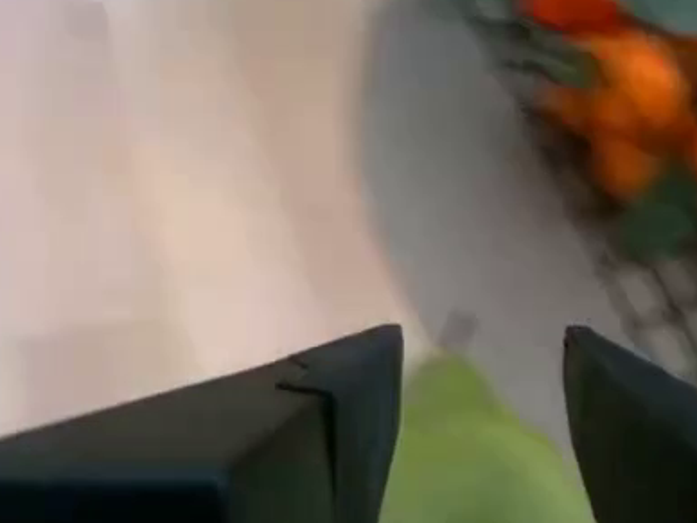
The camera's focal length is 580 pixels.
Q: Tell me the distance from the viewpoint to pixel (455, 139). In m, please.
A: around 0.258 metres
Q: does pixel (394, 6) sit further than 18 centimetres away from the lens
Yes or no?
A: yes
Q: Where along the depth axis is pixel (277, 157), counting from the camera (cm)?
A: around 23.0 centimetres
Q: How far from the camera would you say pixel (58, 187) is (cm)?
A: around 20.3 centimetres
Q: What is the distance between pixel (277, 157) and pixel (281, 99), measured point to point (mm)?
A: around 28 millimetres
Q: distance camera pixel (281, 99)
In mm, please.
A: around 241 millimetres
